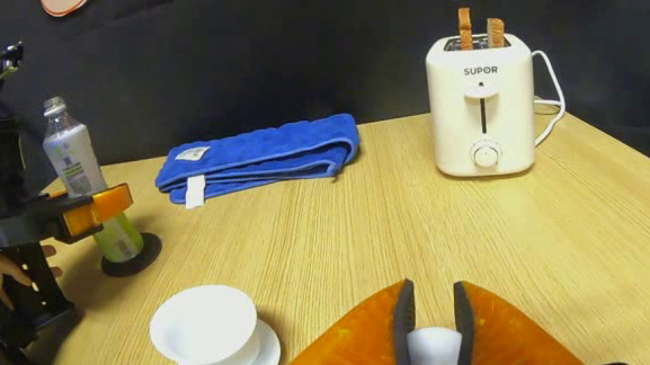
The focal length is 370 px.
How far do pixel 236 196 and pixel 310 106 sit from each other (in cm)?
24.4

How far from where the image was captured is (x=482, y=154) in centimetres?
36.9

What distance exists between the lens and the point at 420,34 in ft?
1.756

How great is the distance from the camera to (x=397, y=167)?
48.7 centimetres

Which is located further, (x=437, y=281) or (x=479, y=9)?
(x=479, y=9)

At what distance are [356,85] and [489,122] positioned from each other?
30.6cm

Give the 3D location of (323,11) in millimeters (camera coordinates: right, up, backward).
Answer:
(-16, 308, -528)

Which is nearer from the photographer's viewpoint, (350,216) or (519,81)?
(519,81)

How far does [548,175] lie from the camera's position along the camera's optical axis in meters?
0.362

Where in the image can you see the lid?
[435, 348]

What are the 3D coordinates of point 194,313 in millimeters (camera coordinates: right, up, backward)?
(-93, -100, -219)

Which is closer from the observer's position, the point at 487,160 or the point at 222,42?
the point at 487,160

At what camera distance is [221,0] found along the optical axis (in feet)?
1.728

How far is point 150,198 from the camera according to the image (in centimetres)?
56.0

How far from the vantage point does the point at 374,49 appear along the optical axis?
1.845ft

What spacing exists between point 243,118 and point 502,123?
47.6 cm

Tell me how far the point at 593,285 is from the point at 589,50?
558mm

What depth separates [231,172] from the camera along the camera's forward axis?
53.6 cm
